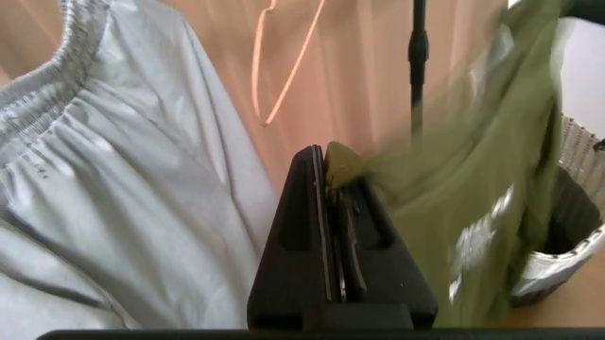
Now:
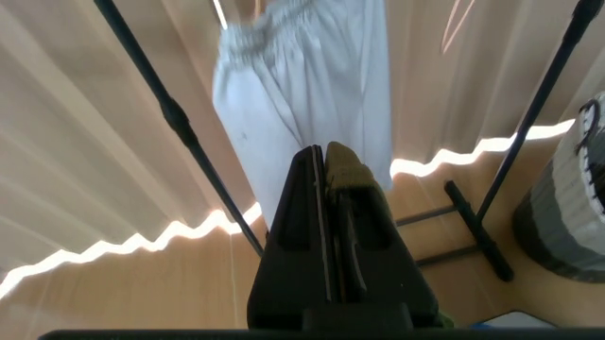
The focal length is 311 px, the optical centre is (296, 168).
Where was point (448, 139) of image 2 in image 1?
hidden
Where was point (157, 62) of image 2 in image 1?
out of view
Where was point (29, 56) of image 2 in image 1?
out of view
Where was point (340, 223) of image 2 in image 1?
on the gripper
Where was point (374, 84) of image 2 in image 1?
[238, 165]
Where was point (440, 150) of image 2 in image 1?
hidden
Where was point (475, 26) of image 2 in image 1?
[334, 86]
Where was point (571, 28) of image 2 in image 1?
[410, 71]
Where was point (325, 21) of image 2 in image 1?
[106, 108]
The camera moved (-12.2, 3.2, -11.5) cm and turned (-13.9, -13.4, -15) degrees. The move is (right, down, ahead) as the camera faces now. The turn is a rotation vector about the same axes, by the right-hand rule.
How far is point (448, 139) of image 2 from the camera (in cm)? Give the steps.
Match in image 1: hidden, so can't triangulate
Depth by eye ~ 121.8 cm
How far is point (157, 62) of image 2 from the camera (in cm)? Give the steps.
Match in image 1: out of view, so can't triangulate
Depth by eye ~ 76.8 cm
